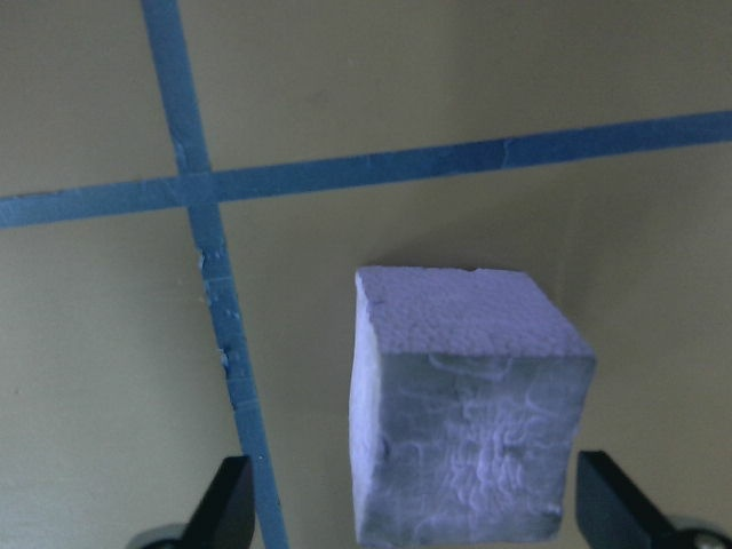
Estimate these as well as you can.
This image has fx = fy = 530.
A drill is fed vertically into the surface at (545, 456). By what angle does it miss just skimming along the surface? 89 degrees
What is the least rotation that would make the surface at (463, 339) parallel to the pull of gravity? 1 degree
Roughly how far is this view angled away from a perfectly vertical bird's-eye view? 22 degrees
